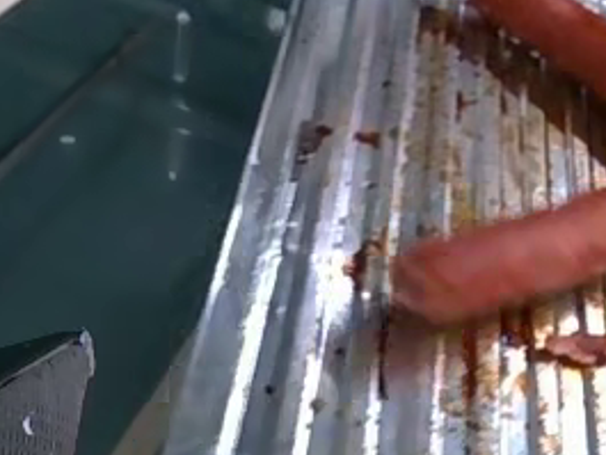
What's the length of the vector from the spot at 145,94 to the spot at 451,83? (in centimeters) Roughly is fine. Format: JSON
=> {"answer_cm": 14}
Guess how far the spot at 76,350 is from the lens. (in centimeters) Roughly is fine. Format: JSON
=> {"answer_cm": 10}
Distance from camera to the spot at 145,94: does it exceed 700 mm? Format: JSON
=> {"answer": false}
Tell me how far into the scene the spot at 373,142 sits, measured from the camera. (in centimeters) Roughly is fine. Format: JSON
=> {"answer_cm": 22}
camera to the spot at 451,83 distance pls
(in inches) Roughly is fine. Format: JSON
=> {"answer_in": 10}
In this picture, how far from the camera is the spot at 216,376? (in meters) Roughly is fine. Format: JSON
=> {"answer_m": 0.16}
